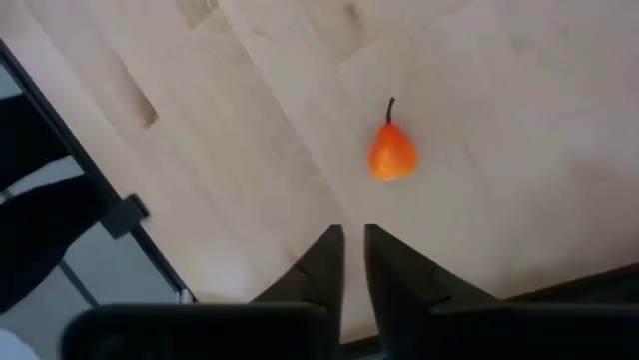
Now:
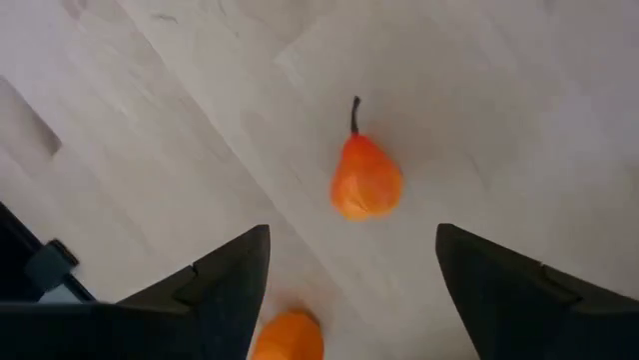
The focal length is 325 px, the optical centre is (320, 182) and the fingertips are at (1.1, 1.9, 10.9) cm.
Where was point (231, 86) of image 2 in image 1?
[300, 83]
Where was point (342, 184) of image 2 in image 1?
[379, 154]
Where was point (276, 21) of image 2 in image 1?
[339, 43]
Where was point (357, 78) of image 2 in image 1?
[393, 86]
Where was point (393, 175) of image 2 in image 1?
[414, 151]
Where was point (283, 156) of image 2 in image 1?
[332, 135]
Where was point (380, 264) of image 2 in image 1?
[396, 220]
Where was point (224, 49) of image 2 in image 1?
[299, 58]
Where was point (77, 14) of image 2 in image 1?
[194, 26]
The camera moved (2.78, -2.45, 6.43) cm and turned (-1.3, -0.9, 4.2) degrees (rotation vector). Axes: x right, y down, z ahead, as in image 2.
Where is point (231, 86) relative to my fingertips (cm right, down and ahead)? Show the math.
Same point in image 1: (300, 83)
Lens distortion: small
With the camera's turn undone = (300, 83) rotated by (1.3, 0.9, -4.2) degrees = (297, 77)
Parallax in x = 297 - 231 = 66 px
Pixels from centre = 297 - 320 = -23 px
Depth = (focal length * move right - pixels from centre * move ahead) / parallax = (325 * 2.78 - (-23) * 6.43) / 66 = (903.5 - (-147.89)) / 66 = 1051.39 / 66 = 15.9 cm
Right of the camera = (x - centre x) * depth / focal length = (231 - 320) * 15.9 / 325 = -4.4 cm
Down from the camera = (y - centre y) * depth / focal length = (86 - 182) * 15.9 / 325 = -4.7 cm
From the fingertips = (right, down, depth) - fingertips = (-4.4, -4.7, 15.9) - (1.1, 1.9, 10.9) = (-5.5, -6.6, 5.0) cm
Between the fingers? no
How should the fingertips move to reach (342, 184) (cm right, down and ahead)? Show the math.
Same point in image 1: (379, 154)
Lens distortion: small
With the camera's turn undone = (379, 154) rotated by (1.3, 0.9, -4.2) degrees = (382, 142)
Parallax in y = 142 - 184 = -42 px
Pixels from centre = 142 - 182 = -40 px
Depth = (focal length * move down - pixels from centre * move ahead) / parallax = (325 * (-2.45) - (-40) * 6.43) / (-42) = (-796.25 - (-257.2)) / (-42) = -539.05 / (-42) = 12.8 cm
Right of the camera = (x - centre x) * depth / focal length = (342 - 320) * 12.8 / 325 = 0.9 cm
Down from the camera = (y - centre y) * depth / focal length = (184 - 182) * 12.8 / 325 = 0.1 cm
From the fingertips = (right, down, depth) - fingertips = (0.9, 0.1, 12.8) - (1.1, 1.9, 10.9) = (-0.2, -1.8, 1.9) cm
Between the fingers? no
